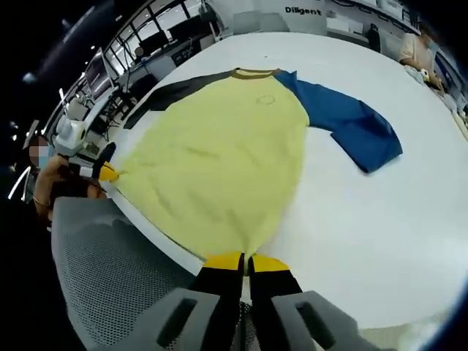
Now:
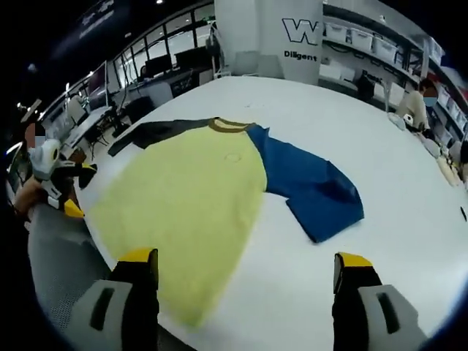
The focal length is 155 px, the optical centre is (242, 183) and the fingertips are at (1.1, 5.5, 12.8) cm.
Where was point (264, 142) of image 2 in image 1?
[295, 84]
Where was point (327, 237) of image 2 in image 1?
[376, 168]
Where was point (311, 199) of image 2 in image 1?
[354, 132]
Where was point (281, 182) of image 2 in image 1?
[322, 117]
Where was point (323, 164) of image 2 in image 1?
[356, 103]
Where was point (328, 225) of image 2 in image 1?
[375, 157]
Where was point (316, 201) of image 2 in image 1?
[359, 134]
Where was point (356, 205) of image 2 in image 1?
[394, 140]
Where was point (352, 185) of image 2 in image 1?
[387, 122]
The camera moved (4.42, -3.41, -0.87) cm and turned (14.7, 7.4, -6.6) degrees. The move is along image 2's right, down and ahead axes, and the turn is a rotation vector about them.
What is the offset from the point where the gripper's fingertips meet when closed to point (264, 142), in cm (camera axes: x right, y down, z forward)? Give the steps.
In image 1: (295, 84)
Lens distortion: too large to triangulate
Estimated depth: about 32.6 cm
Right of the camera: about 4.6 cm
Down from the camera: about -8.8 cm
From the fingertips = (right, down, depth) - fingertips = (4.6, -8.8, 32.6) - (1.1, 5.5, 12.8) = (3.5, -14.3, 19.8) cm
Between the fingers? no
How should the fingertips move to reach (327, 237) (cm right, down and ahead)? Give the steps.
In image 1: (376, 168)
Lens distortion: too large to triangulate
Estimated depth: about 19.0 cm
Right of the camera: about 12.3 cm
Down from the camera: about 7.9 cm
From the fingertips = (right, down, depth) - fingertips = (12.3, 7.9, 19.0) - (1.1, 5.5, 12.8) = (11.2, 2.4, 6.2) cm
Between the fingers? no
